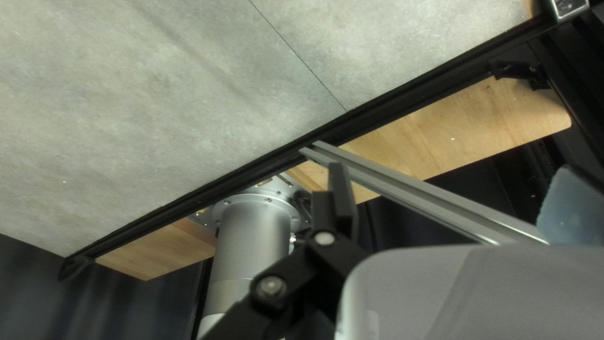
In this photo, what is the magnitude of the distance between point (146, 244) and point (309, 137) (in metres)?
0.379

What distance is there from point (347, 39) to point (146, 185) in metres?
0.320

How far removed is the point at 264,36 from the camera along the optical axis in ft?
0.956

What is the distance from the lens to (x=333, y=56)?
0.304 metres

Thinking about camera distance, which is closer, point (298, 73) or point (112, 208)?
point (298, 73)

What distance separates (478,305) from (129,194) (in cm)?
48.7

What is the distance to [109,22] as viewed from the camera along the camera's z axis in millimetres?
284

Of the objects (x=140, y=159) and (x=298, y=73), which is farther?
(x=140, y=159)

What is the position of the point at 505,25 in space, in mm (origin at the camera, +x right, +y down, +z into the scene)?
(157, -112, 278)

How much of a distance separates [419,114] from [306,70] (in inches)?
4.92

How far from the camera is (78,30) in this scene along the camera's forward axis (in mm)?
291

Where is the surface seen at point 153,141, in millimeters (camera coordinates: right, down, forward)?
(-167, -32, 395)

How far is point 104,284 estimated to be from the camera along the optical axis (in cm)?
67.9

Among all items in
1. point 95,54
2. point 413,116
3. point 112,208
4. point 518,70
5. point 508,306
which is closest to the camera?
point 508,306

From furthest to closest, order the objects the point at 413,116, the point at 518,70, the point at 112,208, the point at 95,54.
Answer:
1. the point at 112,208
2. the point at 413,116
3. the point at 95,54
4. the point at 518,70

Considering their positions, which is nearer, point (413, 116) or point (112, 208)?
point (413, 116)

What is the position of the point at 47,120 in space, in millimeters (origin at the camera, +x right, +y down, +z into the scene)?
(-274, -53, 375)

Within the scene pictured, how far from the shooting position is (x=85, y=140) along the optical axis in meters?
0.397

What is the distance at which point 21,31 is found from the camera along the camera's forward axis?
0.961ft

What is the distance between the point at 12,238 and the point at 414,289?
728 millimetres

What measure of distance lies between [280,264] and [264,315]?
0.049 feet

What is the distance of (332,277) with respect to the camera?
80 mm

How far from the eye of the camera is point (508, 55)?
0.917 ft
